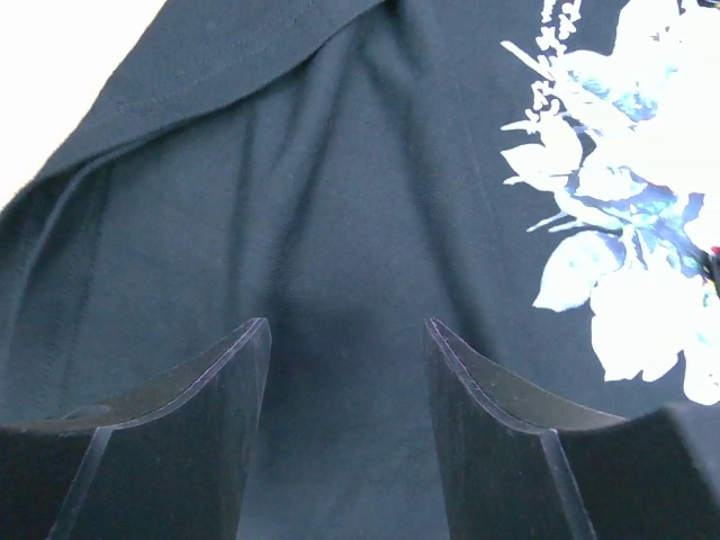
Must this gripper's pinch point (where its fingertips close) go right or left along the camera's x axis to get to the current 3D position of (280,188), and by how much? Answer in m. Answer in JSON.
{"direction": "left", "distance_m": 0.028}

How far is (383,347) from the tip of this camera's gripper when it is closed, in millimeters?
44

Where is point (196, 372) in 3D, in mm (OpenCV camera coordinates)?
(-37, 22, 98)

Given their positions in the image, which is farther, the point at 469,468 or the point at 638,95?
the point at 638,95

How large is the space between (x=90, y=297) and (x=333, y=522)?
137 mm

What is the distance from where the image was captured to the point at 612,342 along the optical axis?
0.652 feet

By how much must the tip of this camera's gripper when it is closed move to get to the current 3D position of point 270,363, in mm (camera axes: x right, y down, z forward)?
(-32, 18, 32)

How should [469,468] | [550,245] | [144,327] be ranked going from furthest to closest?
[550,245], [144,327], [469,468]

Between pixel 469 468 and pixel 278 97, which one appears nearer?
pixel 469 468

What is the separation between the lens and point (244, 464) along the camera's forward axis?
0.12 metres

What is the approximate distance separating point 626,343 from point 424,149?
127 millimetres

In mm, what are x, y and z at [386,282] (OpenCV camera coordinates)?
(10, 3, 189)

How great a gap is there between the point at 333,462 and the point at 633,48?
0.760ft

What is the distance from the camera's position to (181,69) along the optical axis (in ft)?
0.59

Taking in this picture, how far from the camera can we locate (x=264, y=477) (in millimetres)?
182

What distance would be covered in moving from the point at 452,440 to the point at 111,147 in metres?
0.16

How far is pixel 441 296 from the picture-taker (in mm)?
191

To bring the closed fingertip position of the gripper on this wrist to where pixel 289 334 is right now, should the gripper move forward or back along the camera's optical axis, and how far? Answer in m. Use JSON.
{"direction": "forward", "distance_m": 0.034}

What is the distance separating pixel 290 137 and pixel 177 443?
5.47 inches

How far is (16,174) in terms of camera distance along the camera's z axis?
0.17 m

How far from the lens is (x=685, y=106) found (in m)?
0.21

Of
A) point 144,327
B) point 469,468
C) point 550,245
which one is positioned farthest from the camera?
point 550,245

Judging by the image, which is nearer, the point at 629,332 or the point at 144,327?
the point at 144,327

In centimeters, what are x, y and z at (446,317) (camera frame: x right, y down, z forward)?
(3.6, 1.8, 19.1)

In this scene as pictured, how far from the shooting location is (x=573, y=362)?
0.20 metres

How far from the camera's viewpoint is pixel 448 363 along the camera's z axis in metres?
0.10

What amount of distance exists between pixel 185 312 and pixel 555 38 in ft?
0.67
